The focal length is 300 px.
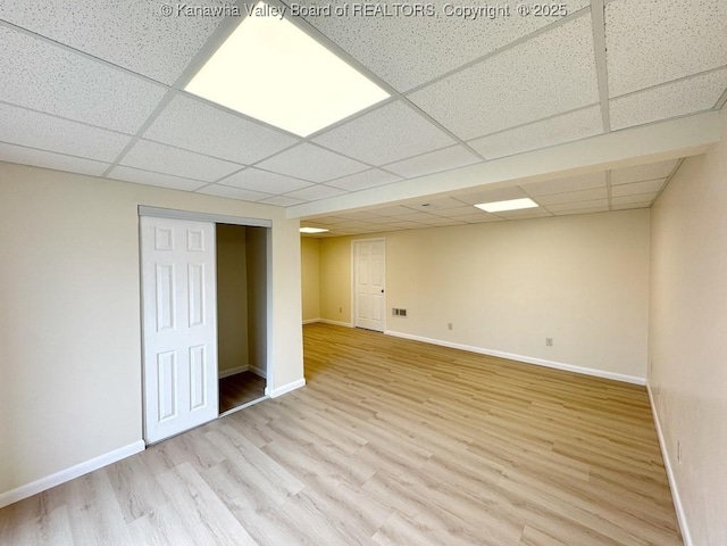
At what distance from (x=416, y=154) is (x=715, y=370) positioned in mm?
1846

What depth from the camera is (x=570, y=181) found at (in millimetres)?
2557

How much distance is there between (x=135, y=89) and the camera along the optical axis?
1.18 m

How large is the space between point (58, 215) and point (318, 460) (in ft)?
8.90

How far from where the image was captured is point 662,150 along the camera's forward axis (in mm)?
1513

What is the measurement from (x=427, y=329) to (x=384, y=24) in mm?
5563

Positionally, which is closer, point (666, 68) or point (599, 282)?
point (666, 68)

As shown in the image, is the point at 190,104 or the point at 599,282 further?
the point at 599,282

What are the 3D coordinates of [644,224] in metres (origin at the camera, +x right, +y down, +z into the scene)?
(3.57, -0.61, 3.78)

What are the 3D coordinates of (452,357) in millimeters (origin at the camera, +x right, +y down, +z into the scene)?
(1500, 1423, 5012)

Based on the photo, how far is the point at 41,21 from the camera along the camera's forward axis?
0.84 meters

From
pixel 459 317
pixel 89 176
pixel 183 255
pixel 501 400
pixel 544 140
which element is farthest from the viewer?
pixel 459 317

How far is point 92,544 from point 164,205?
2.40 meters

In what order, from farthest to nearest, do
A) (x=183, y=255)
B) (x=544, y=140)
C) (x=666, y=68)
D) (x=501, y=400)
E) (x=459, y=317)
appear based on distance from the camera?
(x=459, y=317) > (x=501, y=400) > (x=183, y=255) > (x=544, y=140) > (x=666, y=68)

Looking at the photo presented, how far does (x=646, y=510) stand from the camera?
189 cm

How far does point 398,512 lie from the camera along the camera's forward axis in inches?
74.9

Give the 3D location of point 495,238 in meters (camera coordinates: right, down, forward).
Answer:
(2.23, -0.58, 5.01)

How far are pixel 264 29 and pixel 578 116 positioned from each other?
1.45 metres

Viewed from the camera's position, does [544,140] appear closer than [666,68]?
No

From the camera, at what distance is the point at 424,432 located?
2807mm

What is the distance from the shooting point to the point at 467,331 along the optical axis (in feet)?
17.7

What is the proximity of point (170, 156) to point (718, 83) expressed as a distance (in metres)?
2.74

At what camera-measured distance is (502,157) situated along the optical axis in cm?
201
